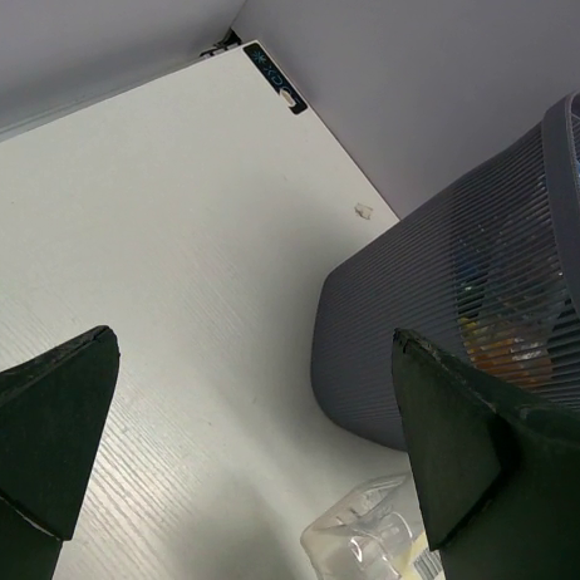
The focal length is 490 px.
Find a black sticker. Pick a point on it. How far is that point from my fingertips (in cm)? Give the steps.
Where the fingertips would meet: at (252, 338), depth: about 14.9 cm
Black sticker: at (256, 53), depth: about 64.5 cm
Forward = object depth - fingertip depth = 64.5 - 14.9 = 49.6 cm
Right of the fingertips: about -1.3 cm
Down from the fingertips: about -31.9 cm
Straight-line distance = sqrt(forward^2 + right^2 + down^2) = sqrt(49.6^2 + (-1.3)^2 + (-31.9)^2) = 59.0 cm
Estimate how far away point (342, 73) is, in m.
0.617
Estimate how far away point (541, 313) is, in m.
0.296
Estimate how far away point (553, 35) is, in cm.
47.6
